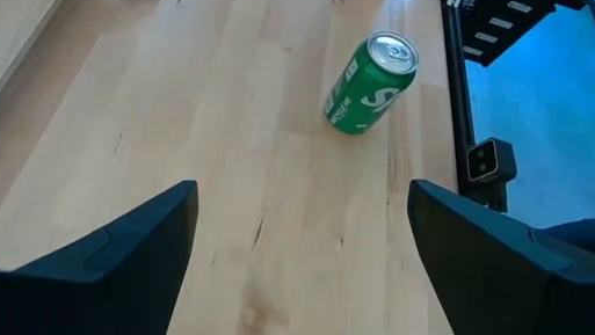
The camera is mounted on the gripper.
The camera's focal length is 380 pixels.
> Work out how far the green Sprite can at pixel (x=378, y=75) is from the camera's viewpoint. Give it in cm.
Roughly 36.3 cm.
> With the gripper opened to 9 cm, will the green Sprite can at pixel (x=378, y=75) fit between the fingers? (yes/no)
Yes.
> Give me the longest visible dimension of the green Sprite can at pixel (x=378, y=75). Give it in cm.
Roughly 12.7 cm.
